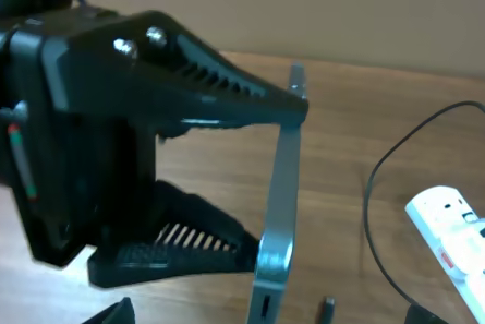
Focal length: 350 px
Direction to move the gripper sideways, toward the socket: right.
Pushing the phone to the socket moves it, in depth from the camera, farther
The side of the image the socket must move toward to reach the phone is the left.
